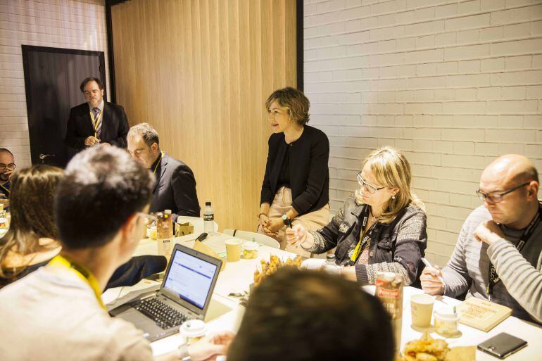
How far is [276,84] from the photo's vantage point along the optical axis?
4430mm

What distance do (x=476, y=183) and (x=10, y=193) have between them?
9.69 feet

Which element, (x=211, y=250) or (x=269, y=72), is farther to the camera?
(x=269, y=72)

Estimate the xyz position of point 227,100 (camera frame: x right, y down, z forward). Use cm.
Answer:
(-46, -86, 493)

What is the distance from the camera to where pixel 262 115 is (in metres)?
4.60

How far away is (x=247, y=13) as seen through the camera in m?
4.55

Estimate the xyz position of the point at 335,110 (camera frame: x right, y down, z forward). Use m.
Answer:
(0.58, -0.64, 4.17)

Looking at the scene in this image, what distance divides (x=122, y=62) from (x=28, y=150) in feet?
5.70

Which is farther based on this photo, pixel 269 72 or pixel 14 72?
pixel 14 72

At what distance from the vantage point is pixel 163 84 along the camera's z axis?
5859mm

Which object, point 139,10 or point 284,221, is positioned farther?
point 139,10

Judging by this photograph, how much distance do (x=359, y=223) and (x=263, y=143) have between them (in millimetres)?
2190

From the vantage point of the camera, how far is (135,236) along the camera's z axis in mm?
1228

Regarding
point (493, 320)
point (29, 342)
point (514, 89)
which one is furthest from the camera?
point (514, 89)

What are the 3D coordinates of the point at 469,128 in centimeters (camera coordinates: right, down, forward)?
(145, -38, 336)

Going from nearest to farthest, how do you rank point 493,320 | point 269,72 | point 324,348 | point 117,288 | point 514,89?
1. point 324,348
2. point 493,320
3. point 117,288
4. point 514,89
5. point 269,72

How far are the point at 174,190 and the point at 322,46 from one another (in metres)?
1.89

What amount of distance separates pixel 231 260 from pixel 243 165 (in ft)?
7.78

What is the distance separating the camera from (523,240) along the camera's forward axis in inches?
79.8

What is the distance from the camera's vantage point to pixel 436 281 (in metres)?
2.06

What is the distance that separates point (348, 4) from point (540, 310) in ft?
9.81

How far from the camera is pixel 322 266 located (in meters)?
2.16

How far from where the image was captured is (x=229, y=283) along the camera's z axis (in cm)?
227
